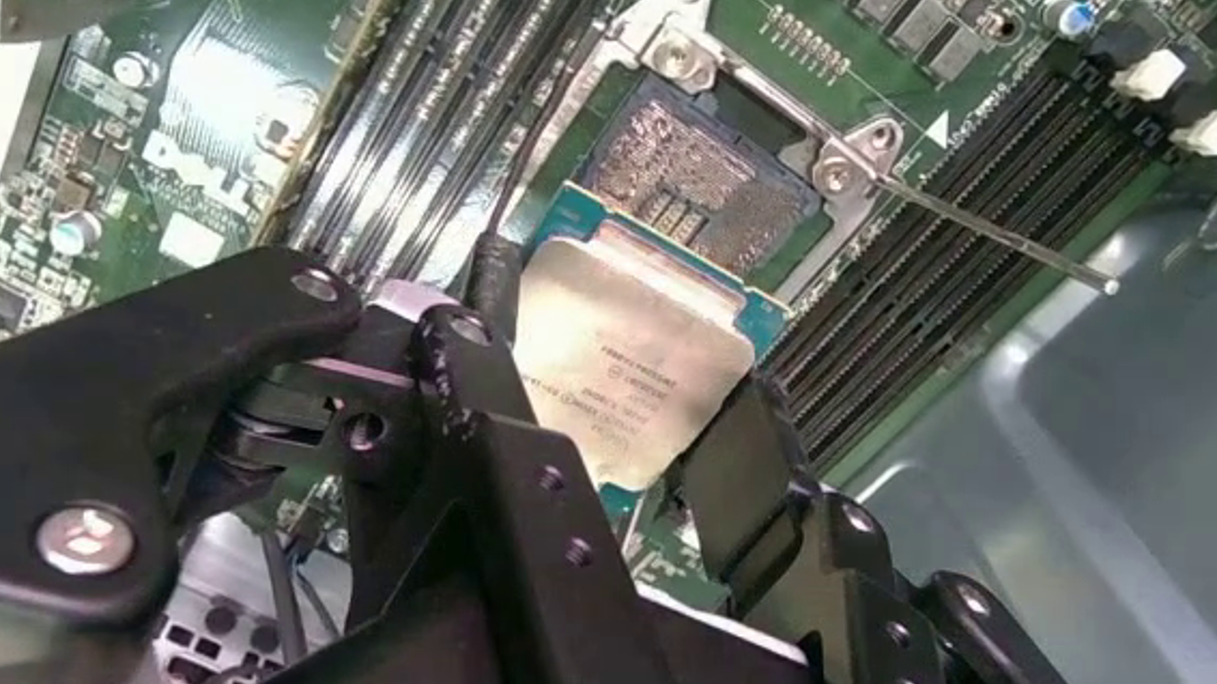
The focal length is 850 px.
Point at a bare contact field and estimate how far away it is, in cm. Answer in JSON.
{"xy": [693, 171], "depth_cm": 19.8}
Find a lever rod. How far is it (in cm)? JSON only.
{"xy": [996, 235], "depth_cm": 20.5}
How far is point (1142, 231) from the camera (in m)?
0.203
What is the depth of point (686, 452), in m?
0.158
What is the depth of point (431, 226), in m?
0.208
